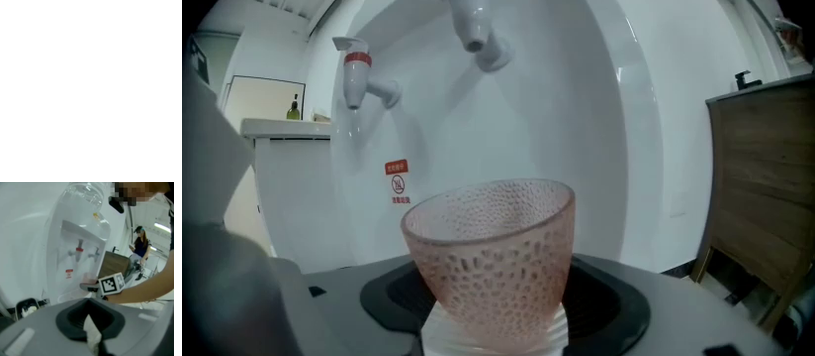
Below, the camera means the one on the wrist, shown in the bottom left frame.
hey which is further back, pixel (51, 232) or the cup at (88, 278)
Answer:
the cup at (88, 278)
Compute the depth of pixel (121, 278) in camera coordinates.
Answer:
20 cm
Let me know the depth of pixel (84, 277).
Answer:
29 cm
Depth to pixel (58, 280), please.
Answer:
20 cm
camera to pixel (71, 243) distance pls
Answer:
18 cm
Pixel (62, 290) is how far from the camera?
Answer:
23 cm
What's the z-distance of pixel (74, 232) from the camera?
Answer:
17 cm
